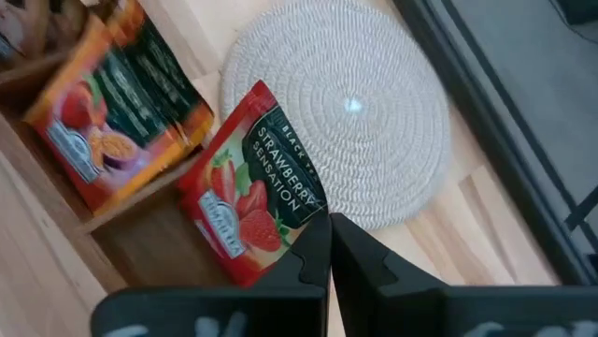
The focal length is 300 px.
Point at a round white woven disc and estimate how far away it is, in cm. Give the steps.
Position in the image: (339, 62)
Edge pixels: (255, 21), (438, 181)
Apparent span = sqrt((438 - 255)^2 + (181 - 21)^2) = 243 px
Real span: about 19.4 cm
Depth = focal length * real span / apparent span = 300 * 19.4 / 243 = 24.0 cm
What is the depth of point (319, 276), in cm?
6.2
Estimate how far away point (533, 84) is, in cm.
166.4
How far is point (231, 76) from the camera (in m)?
0.21
